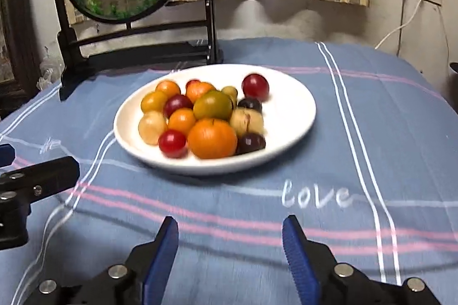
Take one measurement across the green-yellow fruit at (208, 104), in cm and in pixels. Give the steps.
Real size ≈ 4.4 cm
Edges: (194, 104), (234, 105)
Size in pixels = √((234 − 194)² + (105 − 104)²) = 40 px
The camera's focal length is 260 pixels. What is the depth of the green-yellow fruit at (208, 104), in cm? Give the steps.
Depth = focal length × real size ÷ size in pixels = 260 × 4.4 ÷ 40 = 28.6 cm
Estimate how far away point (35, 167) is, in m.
0.101
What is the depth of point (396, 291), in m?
0.066
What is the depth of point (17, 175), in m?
0.087
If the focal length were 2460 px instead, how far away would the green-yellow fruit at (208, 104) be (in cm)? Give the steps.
Depth = focal length × real size ÷ size in pixels = 2460 × 4.4 ÷ 40 = 270.6 cm
